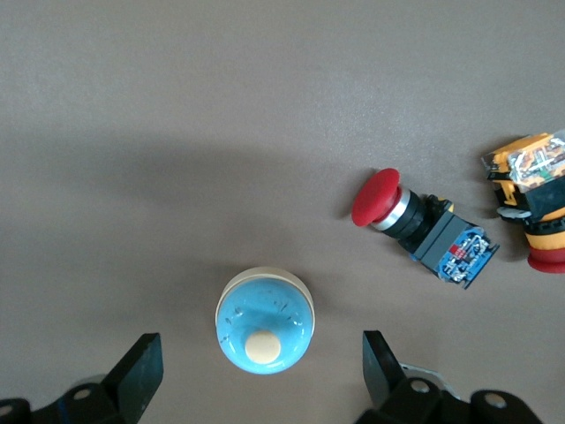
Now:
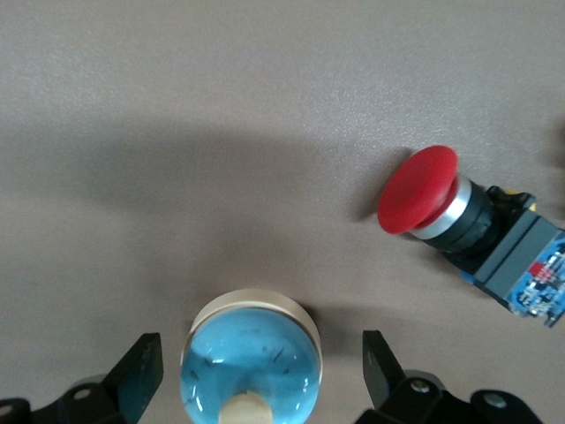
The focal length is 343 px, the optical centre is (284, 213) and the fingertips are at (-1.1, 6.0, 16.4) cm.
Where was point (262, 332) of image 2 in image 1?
[273, 292]
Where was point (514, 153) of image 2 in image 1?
[446, 172]
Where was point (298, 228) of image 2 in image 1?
[297, 223]
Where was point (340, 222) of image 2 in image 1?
[327, 219]
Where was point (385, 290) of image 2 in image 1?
[359, 267]
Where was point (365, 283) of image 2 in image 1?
[345, 263]
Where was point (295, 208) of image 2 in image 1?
[294, 209]
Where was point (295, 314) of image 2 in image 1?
[295, 283]
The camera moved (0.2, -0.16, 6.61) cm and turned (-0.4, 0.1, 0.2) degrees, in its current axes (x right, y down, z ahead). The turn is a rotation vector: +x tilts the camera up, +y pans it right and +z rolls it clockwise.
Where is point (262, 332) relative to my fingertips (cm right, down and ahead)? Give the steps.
Match in image 1: (273, 292)
Lens distortion: small
With the camera's turn undone = (273, 292) rotated by (0.4, -0.1, -0.2) degrees = (273, 290)
Parallax in y = 290 − 332 = -42 px
Pixels from centre = 290 − 213 = 77 px
Depth = (focal length × move down − pixels from centre × move ahead) / parallax = (343 × (-0.16) − 77 × 6.61) / (-42) = (-54.88 − 508.97) / (-42) = -563.85 / (-42) = 13.4 cm
Right of the camera = (x − centre x) × depth / focal length = (262 − 284) × 13.4 / 343 = -0.9 cm
Down from the camera = (y − centre y) × depth / focal length = (332 − 213) × 13.4 / 343 = 4.6 cm
From the fingertips = (right, down, depth) − fingertips = (-0.9, 4.6, 13.4) − (-1.1, 6.0, 16.4) = (0.2, -1.4, -3.0) cm
Would closing now pinch that exact spot? maybe
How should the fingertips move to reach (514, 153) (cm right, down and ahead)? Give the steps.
Match in image 1: (446, 172)
Lens distortion: small
With the camera's turn undone = (446, 172) rotated by (0.4, -0.1, -0.2) degrees = (445, 169)
Parallax in x = 445 − 514 = -69 px
Pixels from centre = 445 − 284 = 161 px
Depth = (focal length × move right − pixels from centre × move ahead) / parallax = (343 × 0.2 − 161 × 6.61) / (-69) = (68.6 − 1064.21) / (-69) = -995.61 / (-69) = 14.4 cm
Right of the camera ≈ 9.8 cm
Down from the camera ≈ -2.6 cm
From the fingertips = (right, down, depth) − fingertips = (9.8, -2.6, 14.4) − (-1.1, 6.0, 16.4) = (10.9, -8.6, -2.0) cm
Would closing now pinch that exact spot? no
